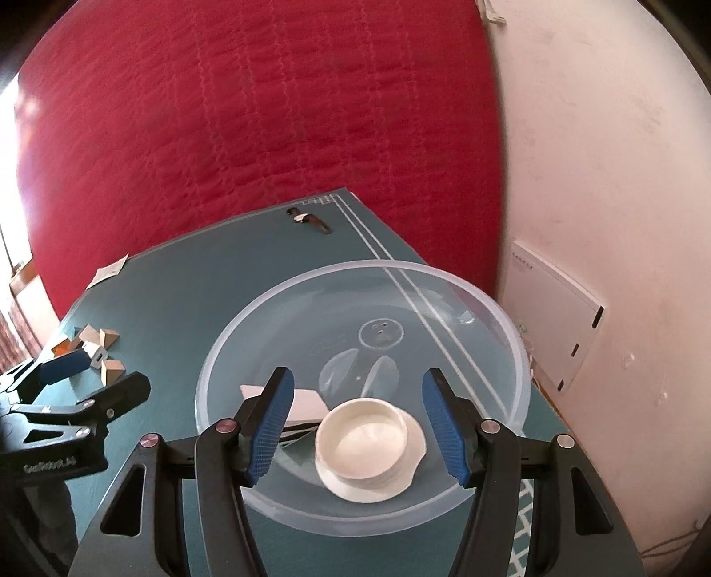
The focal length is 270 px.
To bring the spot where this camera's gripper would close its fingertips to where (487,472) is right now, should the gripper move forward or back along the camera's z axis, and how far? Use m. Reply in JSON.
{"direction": "back", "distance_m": 0.074}

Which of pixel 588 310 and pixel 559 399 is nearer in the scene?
pixel 588 310

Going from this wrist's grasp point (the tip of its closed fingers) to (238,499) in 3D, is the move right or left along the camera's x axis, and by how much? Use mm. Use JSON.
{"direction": "left", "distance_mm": 30}

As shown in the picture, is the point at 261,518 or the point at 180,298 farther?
the point at 180,298

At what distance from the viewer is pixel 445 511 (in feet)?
0.288

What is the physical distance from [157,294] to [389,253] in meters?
0.369

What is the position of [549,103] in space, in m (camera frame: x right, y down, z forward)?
(0.485, -0.496, 0.419)

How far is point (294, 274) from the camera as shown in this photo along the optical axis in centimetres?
33.7

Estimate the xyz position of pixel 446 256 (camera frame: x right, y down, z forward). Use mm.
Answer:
(280, -138, 812)

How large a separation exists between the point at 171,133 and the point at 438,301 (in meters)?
0.713

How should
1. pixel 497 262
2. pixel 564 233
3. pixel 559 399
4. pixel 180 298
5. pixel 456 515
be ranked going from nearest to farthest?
pixel 456 515, pixel 180 298, pixel 564 233, pixel 559 399, pixel 497 262

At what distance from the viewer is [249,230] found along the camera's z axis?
501 millimetres

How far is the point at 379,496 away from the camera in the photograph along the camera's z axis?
0.384 ft

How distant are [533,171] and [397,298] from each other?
675mm

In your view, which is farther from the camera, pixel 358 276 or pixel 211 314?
pixel 211 314

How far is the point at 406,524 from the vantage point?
8.5 centimetres

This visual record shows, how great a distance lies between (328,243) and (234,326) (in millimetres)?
218

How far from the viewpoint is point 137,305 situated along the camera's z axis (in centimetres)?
34.7

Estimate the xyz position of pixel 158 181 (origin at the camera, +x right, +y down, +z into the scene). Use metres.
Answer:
(-0.511, -0.308, 0.523)

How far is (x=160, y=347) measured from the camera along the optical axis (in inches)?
9.99

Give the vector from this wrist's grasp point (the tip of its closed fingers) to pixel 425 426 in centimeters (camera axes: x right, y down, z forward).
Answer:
(4.2, 4.3, 2.7)

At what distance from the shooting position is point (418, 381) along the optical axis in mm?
185

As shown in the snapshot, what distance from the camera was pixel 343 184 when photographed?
64.3 cm

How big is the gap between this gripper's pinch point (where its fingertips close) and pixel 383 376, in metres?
0.068

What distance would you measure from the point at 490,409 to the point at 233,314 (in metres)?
0.267

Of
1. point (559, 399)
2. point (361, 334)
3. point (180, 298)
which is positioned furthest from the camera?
point (559, 399)

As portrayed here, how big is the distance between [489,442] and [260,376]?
183 mm
